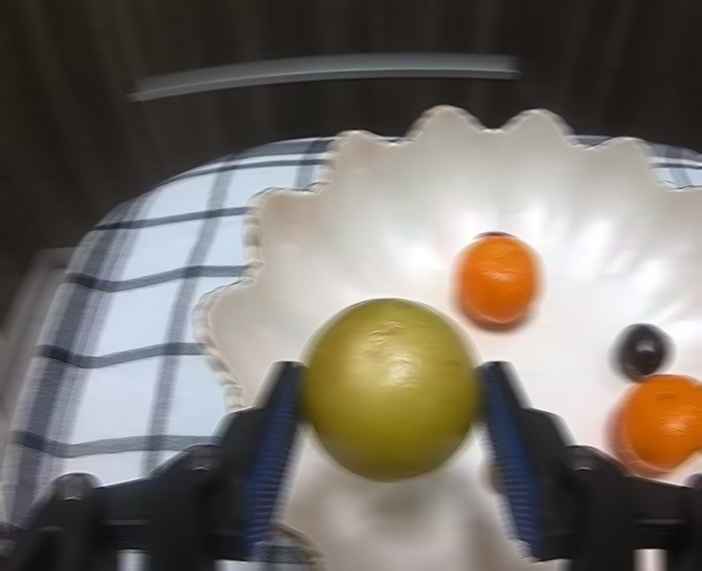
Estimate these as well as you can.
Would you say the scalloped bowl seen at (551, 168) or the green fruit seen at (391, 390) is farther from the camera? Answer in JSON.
{"answer": "scalloped bowl"}
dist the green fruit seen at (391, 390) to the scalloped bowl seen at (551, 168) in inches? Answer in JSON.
{"answer_in": 9}
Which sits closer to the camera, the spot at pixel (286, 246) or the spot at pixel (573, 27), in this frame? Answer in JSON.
{"answer": "spot at pixel (286, 246)"}
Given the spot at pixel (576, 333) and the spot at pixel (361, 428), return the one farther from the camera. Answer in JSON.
{"answer": "spot at pixel (576, 333)"}
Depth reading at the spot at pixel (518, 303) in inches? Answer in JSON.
{"answer_in": 8}
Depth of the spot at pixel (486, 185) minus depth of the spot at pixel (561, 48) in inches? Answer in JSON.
{"answer_in": -11}
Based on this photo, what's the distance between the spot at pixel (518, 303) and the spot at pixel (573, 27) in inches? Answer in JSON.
{"answer_in": 21}
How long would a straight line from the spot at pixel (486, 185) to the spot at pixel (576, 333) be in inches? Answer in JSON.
{"answer_in": 4}
